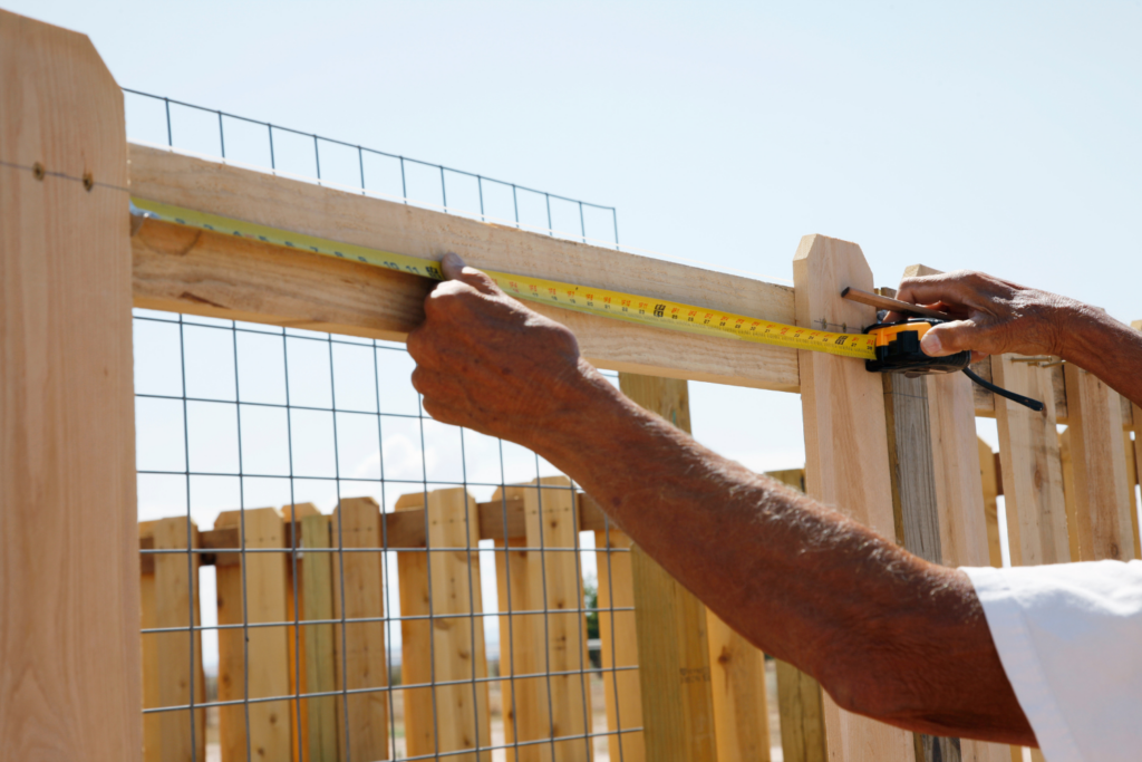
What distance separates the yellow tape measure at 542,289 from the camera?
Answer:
163.6 centimetres or so.
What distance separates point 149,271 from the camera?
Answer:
138.0 centimetres or so.
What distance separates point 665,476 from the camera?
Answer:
137.3 centimetres or so.
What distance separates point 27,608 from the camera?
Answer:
125.3 centimetres or so.
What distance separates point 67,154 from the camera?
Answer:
131.3 centimetres or so.
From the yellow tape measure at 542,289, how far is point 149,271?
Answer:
That's roughly 43.8 centimetres.
